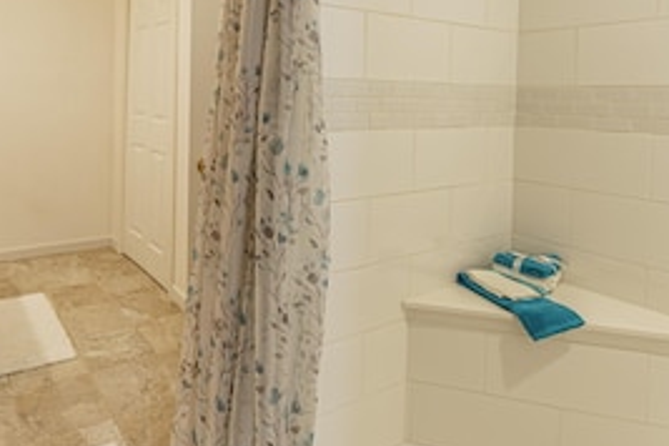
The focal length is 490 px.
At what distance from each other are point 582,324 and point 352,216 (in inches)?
31.2

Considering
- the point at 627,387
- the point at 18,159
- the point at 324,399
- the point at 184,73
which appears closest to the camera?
the point at 324,399

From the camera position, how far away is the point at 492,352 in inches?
72.8

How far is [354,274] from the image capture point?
1566 millimetres

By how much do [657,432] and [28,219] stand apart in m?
3.01

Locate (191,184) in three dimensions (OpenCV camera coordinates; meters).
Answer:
(-0.75, -0.21, 2.36)

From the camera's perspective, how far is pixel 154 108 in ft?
8.54

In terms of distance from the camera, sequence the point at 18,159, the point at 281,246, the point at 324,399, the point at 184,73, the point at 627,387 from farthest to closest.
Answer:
the point at 18,159
the point at 184,73
the point at 627,387
the point at 324,399
the point at 281,246

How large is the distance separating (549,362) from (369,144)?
87cm

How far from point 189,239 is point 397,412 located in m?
1.14

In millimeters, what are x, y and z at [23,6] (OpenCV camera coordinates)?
(-1940, -1328, 2417)

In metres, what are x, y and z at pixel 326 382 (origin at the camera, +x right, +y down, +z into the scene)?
(-0.08, 0.41, 1.56)

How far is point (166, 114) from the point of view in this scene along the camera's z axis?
2.50 meters

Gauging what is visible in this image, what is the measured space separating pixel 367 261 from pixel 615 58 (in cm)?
110

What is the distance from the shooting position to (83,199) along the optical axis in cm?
302

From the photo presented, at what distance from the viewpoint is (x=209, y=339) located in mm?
1200

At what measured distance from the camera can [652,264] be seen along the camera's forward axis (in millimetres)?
1963

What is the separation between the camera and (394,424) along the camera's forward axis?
184cm

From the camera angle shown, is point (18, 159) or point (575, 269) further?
point (18, 159)

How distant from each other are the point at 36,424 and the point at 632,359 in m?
1.88

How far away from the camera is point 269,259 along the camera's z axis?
106cm

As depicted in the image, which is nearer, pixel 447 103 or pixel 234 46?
pixel 234 46

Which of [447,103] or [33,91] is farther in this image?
[33,91]
